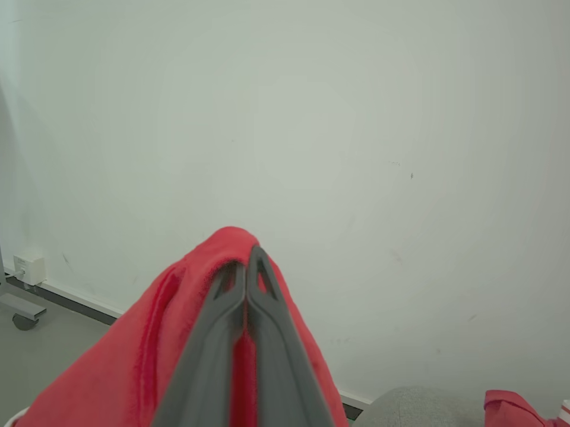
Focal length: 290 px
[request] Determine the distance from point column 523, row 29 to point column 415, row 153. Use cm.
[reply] 23.0 cm
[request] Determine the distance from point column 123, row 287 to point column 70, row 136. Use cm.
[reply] 44.1 cm
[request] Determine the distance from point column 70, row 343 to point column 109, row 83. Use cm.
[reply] 71.4 cm
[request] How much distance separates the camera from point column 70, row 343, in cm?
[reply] 72.4 cm
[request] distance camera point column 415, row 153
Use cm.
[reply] 55.2 cm
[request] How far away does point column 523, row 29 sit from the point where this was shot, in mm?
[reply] 482 mm
